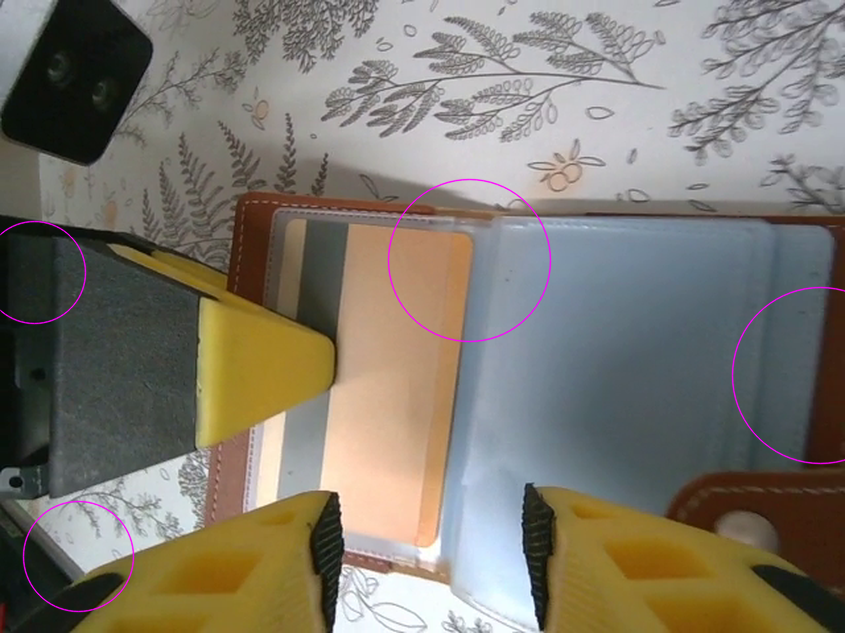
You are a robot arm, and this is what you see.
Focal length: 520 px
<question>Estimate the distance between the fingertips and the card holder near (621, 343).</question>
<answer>0.056 meters.</answer>
